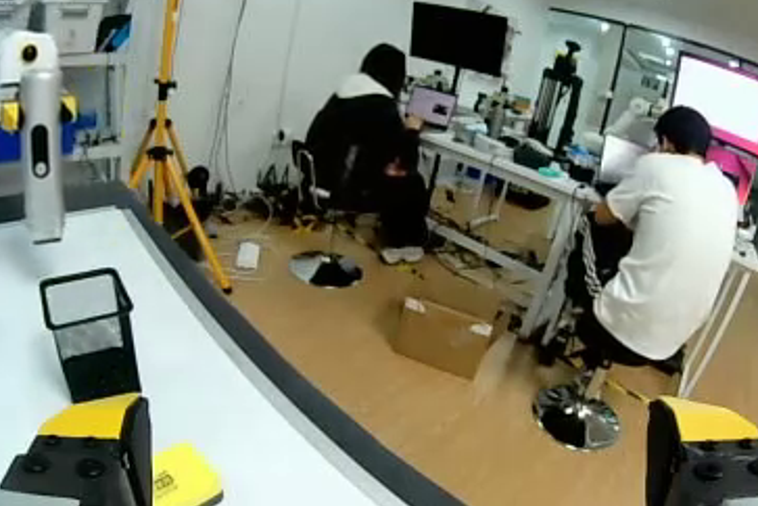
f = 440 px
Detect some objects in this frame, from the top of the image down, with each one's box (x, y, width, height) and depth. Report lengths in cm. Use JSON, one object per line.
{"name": "black computer monitor", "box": [409, 2, 98, 73], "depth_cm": 238.0}
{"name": "laptop", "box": [405, 86, 52, 44], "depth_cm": 228.6}
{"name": "black mesh pen holder", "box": [40, 268, 100, 136], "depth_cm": 31.8}
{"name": "brown cardboard box", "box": [393, 272, 108, 106], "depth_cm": 156.5}

